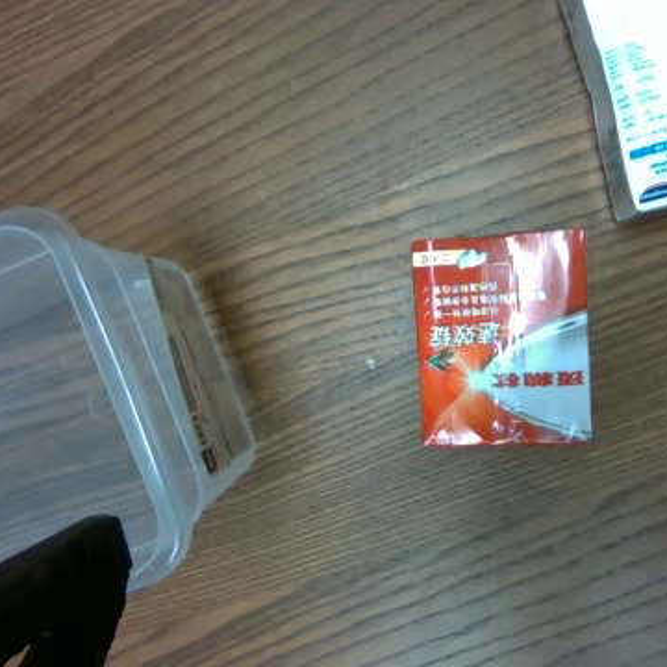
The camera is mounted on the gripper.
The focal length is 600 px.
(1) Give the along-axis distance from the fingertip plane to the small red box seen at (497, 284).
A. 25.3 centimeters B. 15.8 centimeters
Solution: B
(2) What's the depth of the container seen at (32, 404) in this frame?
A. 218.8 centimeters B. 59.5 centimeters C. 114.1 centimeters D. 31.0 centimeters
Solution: D
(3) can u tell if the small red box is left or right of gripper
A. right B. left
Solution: A
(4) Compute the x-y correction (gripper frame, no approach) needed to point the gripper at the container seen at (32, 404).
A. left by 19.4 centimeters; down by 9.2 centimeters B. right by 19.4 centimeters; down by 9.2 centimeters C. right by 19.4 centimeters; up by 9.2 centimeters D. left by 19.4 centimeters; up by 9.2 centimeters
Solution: A
